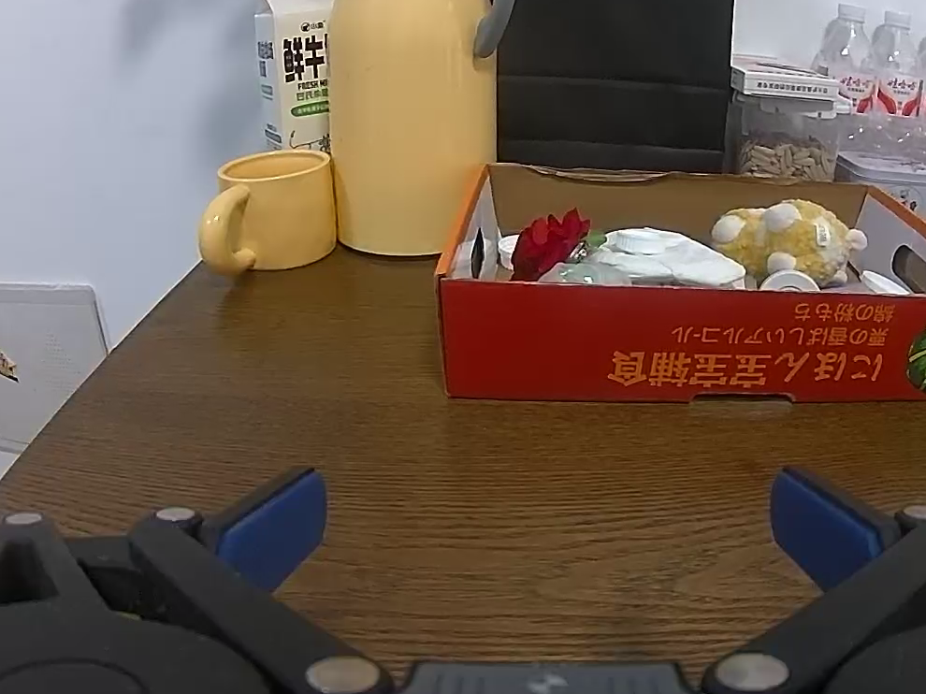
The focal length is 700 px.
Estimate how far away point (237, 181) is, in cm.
49.4
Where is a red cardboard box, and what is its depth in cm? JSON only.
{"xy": [718, 349], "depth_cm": 35.6}
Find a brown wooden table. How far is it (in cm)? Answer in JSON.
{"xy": [517, 480], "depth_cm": 31.5}
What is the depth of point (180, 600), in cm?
7.2
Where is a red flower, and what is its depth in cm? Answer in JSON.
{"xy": [550, 241], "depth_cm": 39.2}
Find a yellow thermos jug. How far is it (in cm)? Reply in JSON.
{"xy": [414, 68], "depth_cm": 49.5}
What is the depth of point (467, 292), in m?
0.342
